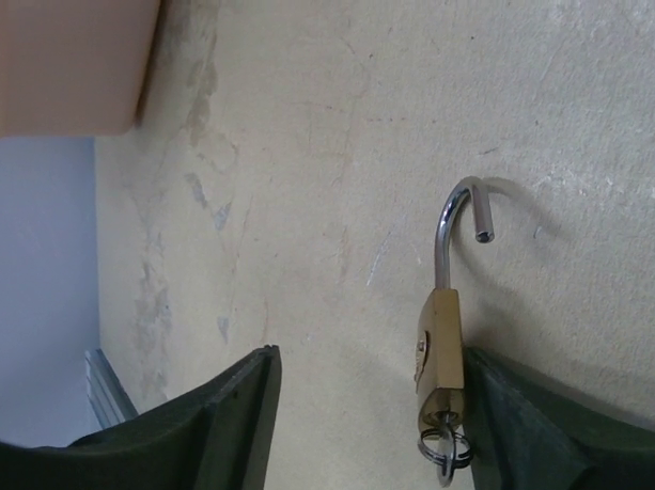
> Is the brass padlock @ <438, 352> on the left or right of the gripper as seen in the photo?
right
